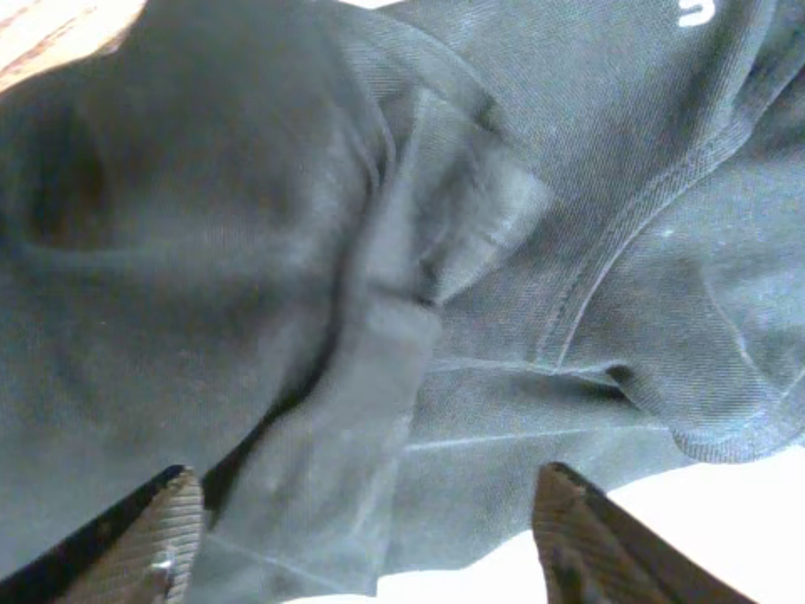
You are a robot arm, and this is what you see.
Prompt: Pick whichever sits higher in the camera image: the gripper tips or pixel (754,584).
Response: the gripper tips

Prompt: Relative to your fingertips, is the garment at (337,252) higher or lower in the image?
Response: higher

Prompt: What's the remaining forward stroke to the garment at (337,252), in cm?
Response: 7.8 centimetres

